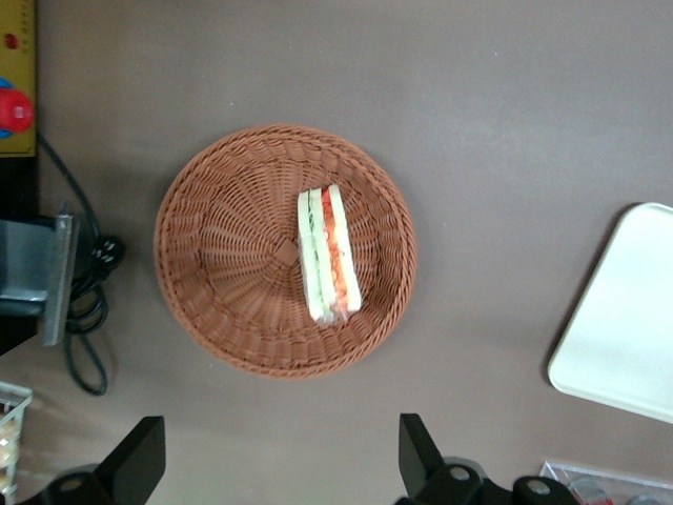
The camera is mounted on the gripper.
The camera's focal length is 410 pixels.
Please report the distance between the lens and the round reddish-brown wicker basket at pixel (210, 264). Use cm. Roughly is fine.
49 centimetres or so.

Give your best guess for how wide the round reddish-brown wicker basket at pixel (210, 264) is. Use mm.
289 millimetres, roughly.

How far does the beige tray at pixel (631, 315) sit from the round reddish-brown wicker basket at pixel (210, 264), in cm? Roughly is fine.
I'd say 53 centimetres.

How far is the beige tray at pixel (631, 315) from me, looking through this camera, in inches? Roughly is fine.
It's roughly 20 inches from the lens.

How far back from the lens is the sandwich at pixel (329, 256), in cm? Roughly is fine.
I'd estimate 41 centimetres.

